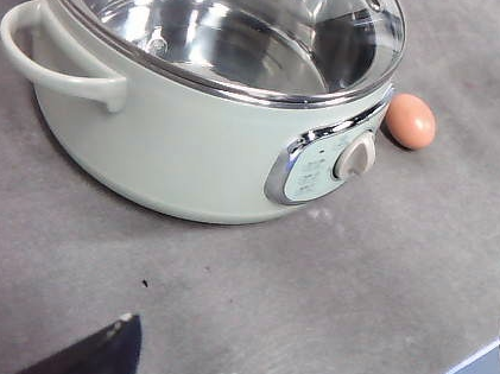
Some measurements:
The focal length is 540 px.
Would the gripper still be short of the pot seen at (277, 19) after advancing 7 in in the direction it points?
yes
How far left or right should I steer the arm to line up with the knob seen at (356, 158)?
right: 0.9 in
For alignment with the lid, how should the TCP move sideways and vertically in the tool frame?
left: 3.1 in, up: 2.7 in
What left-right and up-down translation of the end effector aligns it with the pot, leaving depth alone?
left: 1.6 in, up: 2.8 in
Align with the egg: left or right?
right
